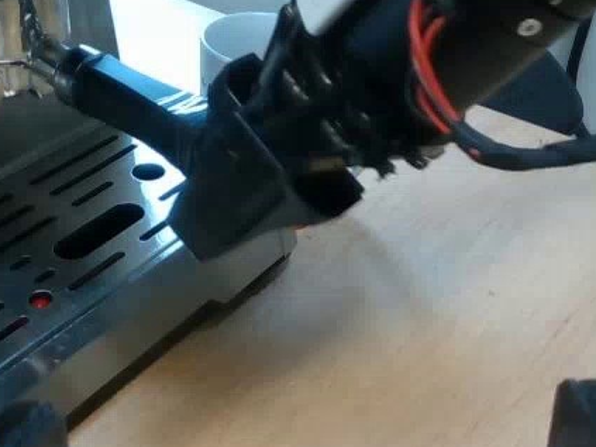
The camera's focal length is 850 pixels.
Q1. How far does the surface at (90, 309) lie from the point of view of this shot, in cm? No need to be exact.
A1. approx. 39 centimetres

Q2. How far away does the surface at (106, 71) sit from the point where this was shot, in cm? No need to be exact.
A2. approx. 35 centimetres

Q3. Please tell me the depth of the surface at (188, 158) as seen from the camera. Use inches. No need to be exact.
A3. approx. 13 inches

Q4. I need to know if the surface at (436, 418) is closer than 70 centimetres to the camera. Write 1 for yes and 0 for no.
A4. 1

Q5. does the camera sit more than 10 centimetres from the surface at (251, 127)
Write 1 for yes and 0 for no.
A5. 1

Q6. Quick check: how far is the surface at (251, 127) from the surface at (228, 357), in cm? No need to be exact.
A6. approx. 20 centimetres

